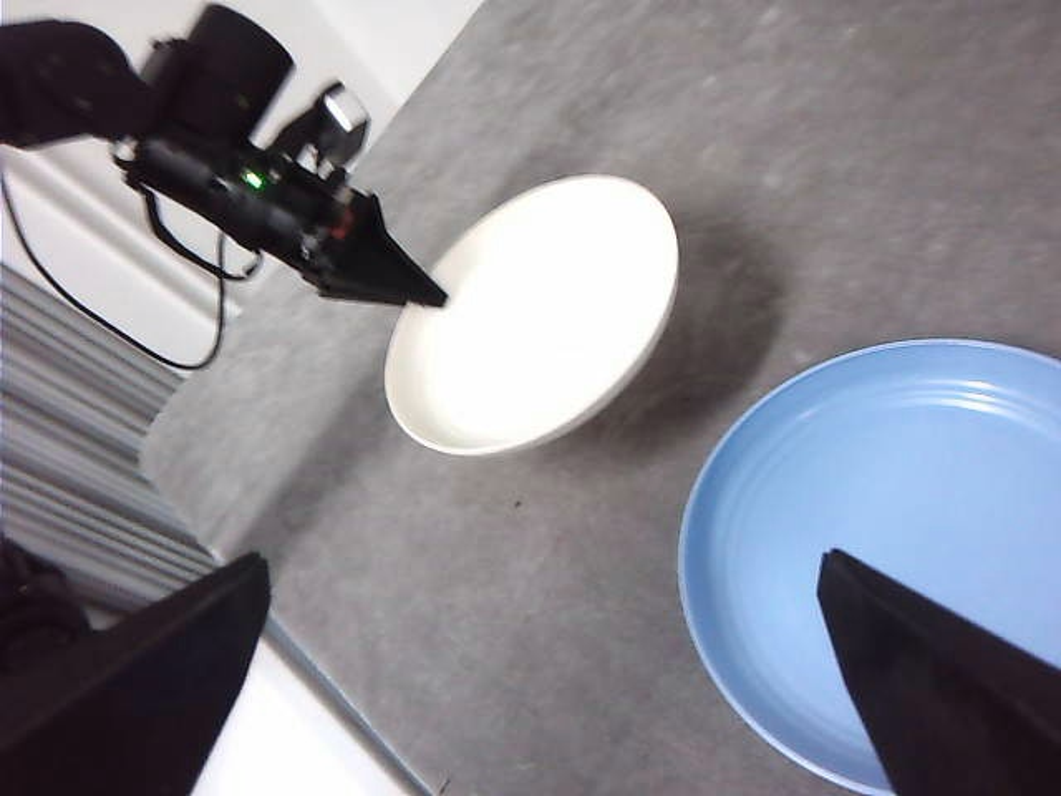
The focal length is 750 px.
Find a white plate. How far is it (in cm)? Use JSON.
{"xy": [561, 281], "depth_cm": 46.1}
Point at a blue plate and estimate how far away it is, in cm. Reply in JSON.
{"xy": [904, 455], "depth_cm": 34.3}
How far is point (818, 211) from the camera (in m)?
0.447
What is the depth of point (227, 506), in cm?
61.3
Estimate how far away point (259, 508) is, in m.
0.590
